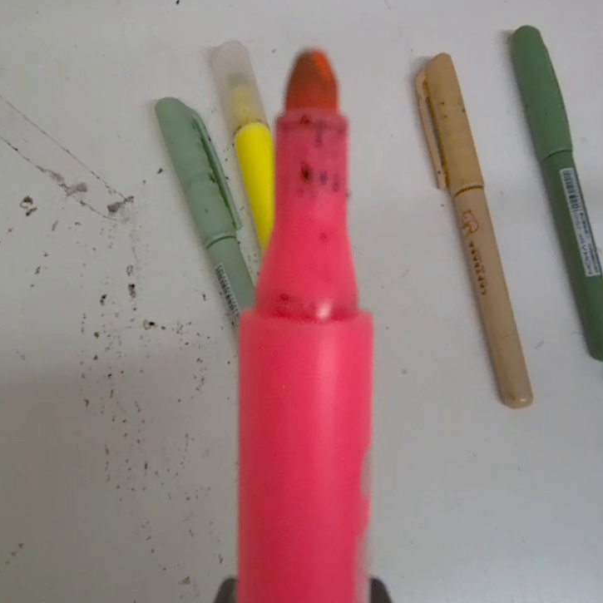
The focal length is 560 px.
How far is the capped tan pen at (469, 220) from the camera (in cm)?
21.0
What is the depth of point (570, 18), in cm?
25.8
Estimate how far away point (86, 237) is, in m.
0.204
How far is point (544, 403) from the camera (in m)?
0.208
